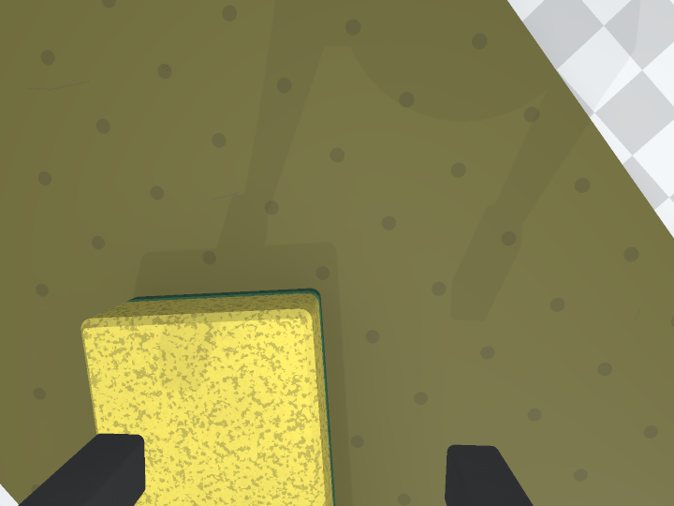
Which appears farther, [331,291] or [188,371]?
[331,291]

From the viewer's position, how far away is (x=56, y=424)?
0.147 meters

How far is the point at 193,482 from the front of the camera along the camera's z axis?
11.6 cm

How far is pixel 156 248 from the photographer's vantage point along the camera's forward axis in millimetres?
136

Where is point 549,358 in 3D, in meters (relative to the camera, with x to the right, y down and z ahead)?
(0.067, 0.033, 0.134)

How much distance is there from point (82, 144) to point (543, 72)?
14.2 centimetres

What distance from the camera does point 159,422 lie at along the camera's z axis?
11.4cm

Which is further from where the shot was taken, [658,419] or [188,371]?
[658,419]

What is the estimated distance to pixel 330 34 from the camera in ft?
0.407

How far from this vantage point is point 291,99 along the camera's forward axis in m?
0.127

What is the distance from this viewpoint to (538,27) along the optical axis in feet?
0.403

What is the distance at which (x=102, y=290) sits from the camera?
13.9 cm

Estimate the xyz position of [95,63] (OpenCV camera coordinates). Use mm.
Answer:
(-74, -58, 129)

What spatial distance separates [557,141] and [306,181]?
0.076 meters

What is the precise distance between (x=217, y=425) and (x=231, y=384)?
0.041 ft

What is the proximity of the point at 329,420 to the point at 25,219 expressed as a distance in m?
0.120

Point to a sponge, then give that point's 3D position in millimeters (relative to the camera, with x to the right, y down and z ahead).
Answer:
(218, 395), at (-32, 38, 112)
